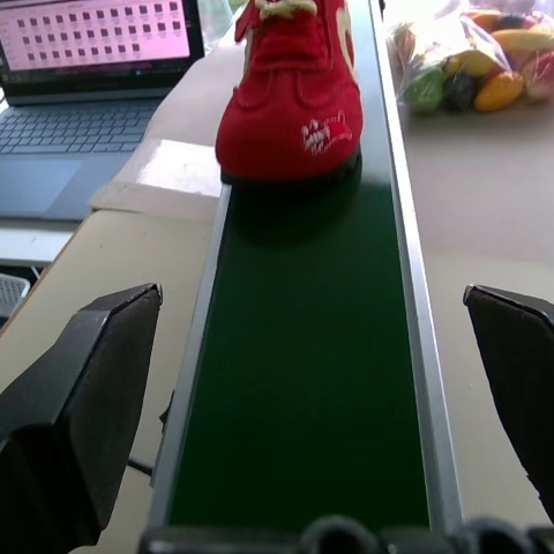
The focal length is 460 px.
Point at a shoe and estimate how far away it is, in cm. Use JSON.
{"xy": [296, 99], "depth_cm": 18.1}
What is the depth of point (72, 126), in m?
0.588
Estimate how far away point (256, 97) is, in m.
0.191
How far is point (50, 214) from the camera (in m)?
0.465
